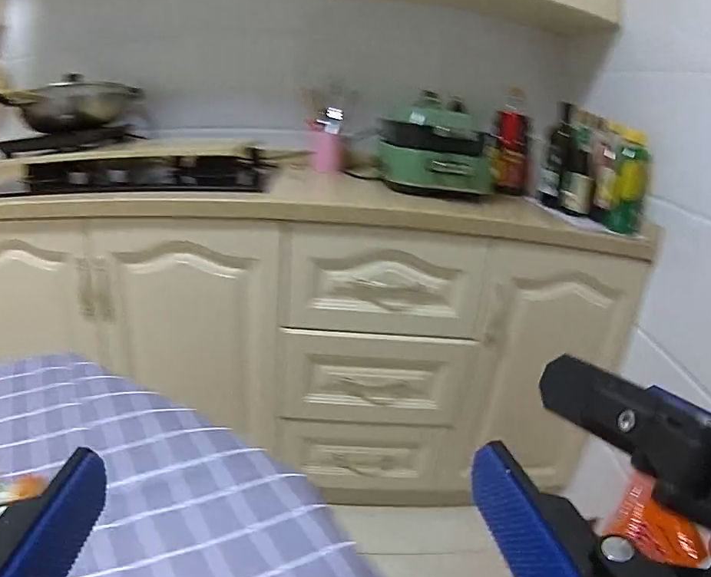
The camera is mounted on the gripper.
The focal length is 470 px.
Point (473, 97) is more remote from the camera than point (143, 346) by 37.5 centimetres.
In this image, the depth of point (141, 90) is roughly 124.0 centimetres.
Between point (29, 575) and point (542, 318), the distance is 102.0 centimetres.
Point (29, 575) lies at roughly 5.7 centimetres from the camera.
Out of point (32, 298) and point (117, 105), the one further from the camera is point (117, 105).
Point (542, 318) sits 96.6 centimetres from the camera.
